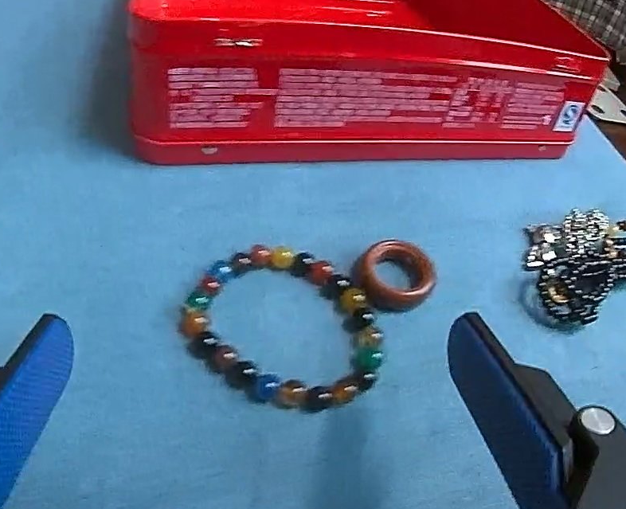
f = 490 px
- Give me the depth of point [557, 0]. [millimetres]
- 1663 mm or so.
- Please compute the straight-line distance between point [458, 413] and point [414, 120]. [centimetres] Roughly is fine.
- My estimate is 13 cm.
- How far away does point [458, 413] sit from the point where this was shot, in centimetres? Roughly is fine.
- About 15 cm from the camera.
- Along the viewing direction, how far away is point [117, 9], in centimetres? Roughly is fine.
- About 30 cm from the camera.
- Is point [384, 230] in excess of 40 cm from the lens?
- no
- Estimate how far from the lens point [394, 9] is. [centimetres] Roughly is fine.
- Estimated at 37 cm.
